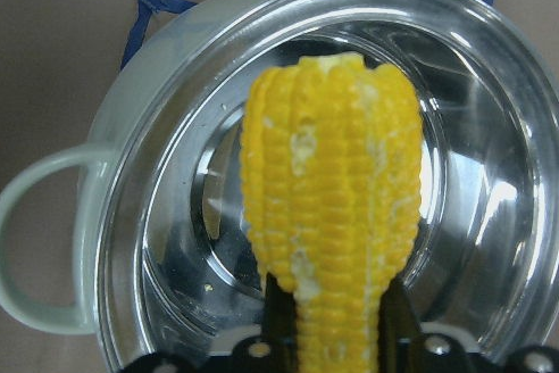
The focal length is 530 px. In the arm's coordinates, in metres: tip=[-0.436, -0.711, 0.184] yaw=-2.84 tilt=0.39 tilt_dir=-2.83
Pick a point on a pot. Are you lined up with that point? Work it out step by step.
Pot: at (481, 293)
Where the gripper would land: (331, 303)
Offset right in the picture ≈ 0.139 m
Offset up in the picture ≈ -0.063 m
Picture right, in the arm's axes = (cos(yaw), sin(yaw)) = (cos(-2.84), sin(-2.84)) = (-0.955, -0.297)
Picture up, in the arm's axes = (-sin(yaw), cos(yaw)) = (0.297, -0.955)
Move = offset right * picture right + offset up * picture up = 0.139 * (-0.955, -0.297) + (-0.063) * (0.297, -0.955) = (-0.151, 0.019) m
New position = tip + move = (-0.436, -0.711) + (-0.151, 0.019) = (-0.587, -0.692) m
Length of the move = sqrt((-0.151)^2 + 0.019^2) = 0.152 m
Lined up (within 0.02 m)? 0.152 >= 0.02, so no
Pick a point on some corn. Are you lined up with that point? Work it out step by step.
Corn: at (331, 152)
Where the gripper would land: (331, 303)
Offset right in the picture ≈ -0.009 m
Offset up in the picture ≈ 0.050 m
Picture right, in the arm's axes = (cos(yaw), sin(yaw)) = (cos(-2.84), sin(-2.84)) = (-0.955, -0.297)
Picture up, in the arm's axes = (-sin(yaw), cos(yaw)) = (0.297, -0.955)
Move = offset right * picture right + offset up * picture up = -0.009 * (-0.955, -0.297) + 0.050 * (0.297, -0.955) = (0.023, -0.045) m
New position = tip + move = (-0.436, -0.711) + (0.023, -0.045) = (-0.413, -0.756) m
Length of the move = sqrt(0.023^2 + (-0.045)^2) = 0.051 m
Lined up (within 0.02 m)? 0.051 >= 0.02, so no
